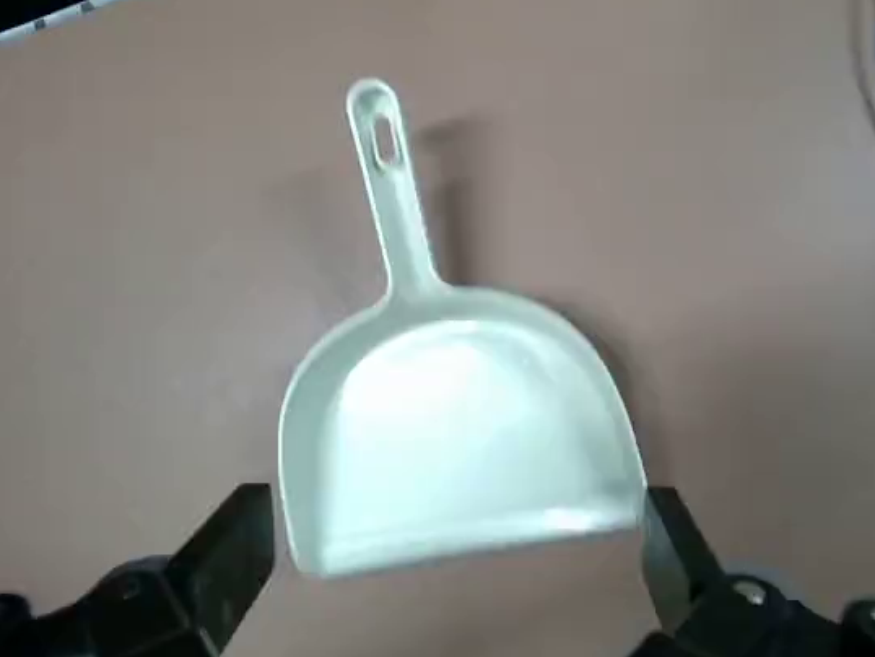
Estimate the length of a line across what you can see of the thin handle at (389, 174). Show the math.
Real span ≈ 13.1 cm
Endpoints: (369, 78), (415, 295)
Span in pixels = √((415 − 369)² + (295 − 78)²) = 222 px
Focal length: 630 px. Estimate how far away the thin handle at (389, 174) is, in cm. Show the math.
Depth = focal length × real span ÷ span in pixels = 630 × 13.1 ÷ 222 = 37.2 cm
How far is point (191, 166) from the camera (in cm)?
46.2
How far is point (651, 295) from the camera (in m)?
0.432
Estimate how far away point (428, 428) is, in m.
0.433
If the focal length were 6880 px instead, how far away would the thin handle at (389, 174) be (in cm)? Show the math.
Depth = focal length × real span ÷ span in pixels = 6880 × 13.1 ÷ 222 = 406.0 cm
